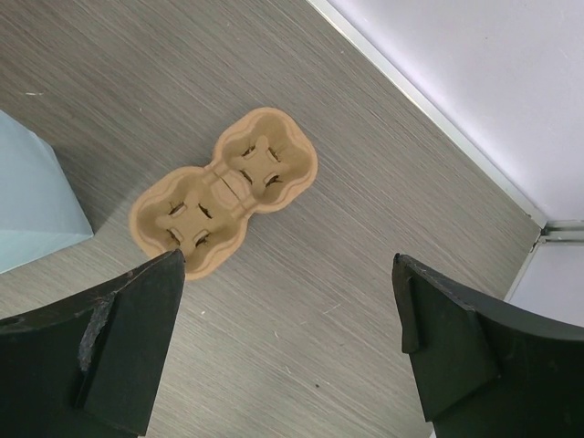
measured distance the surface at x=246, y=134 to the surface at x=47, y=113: 22.2 centimetres
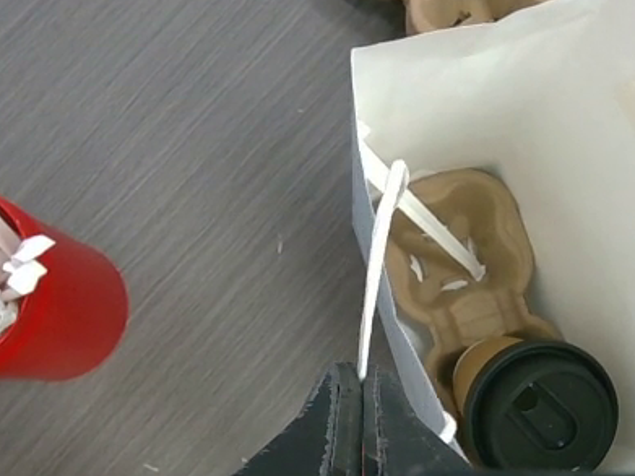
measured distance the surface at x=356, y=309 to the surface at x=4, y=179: 29.1 centimetres
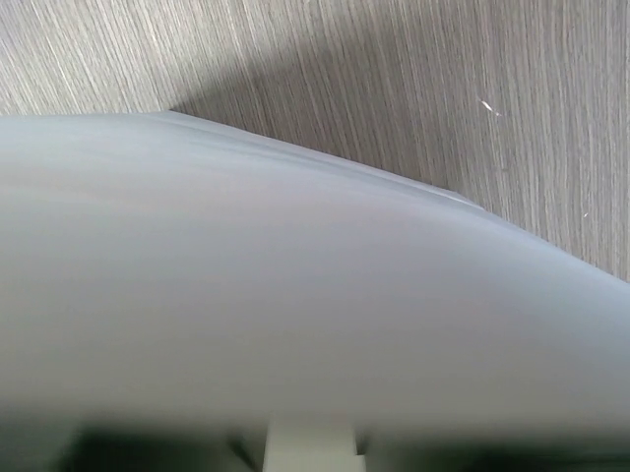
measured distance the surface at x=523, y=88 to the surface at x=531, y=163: 5.1 centimetres
